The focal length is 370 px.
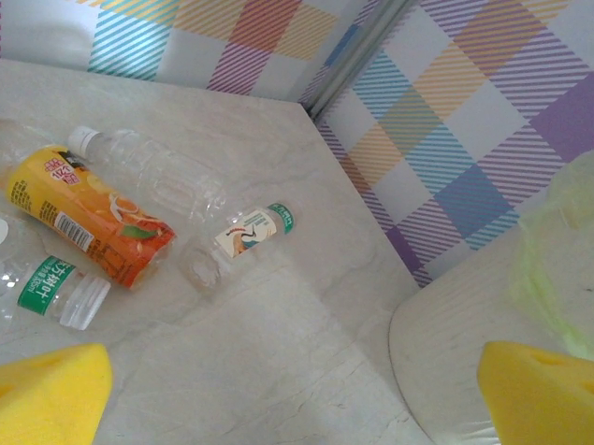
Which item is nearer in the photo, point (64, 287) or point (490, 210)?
point (64, 287)

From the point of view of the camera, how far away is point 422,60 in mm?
611

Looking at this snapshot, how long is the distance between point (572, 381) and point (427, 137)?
1.984 feet

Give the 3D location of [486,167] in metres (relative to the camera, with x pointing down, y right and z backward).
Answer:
(-0.084, 0.291, -0.564)

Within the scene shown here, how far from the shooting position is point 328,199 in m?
0.58

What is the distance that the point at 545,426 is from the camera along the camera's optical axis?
0.236 feet

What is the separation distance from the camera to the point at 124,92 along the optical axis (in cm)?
46.6

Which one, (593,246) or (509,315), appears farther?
(509,315)

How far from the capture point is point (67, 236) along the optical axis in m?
0.29

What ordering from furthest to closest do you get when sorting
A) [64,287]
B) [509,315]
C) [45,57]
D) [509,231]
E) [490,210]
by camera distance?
[490,210] → [45,57] → [509,231] → [509,315] → [64,287]

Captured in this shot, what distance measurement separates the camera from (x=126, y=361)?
29.1 centimetres

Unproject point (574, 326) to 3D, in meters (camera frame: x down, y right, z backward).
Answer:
(0.081, 0.215, -0.285)

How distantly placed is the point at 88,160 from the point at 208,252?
160 mm

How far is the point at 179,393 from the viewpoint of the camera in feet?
0.98

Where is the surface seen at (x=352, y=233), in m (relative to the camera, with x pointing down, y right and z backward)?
(0.017, 0.085, -0.566)

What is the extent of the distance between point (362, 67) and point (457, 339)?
51.7cm

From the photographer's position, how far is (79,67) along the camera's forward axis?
0.45 meters

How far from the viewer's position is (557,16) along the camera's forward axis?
1.581 feet

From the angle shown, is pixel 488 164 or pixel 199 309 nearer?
pixel 199 309

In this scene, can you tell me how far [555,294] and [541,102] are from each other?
1.074 ft

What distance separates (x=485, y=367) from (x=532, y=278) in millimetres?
279

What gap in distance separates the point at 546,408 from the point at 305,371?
330 millimetres

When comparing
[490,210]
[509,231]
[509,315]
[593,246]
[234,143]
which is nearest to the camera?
[593,246]
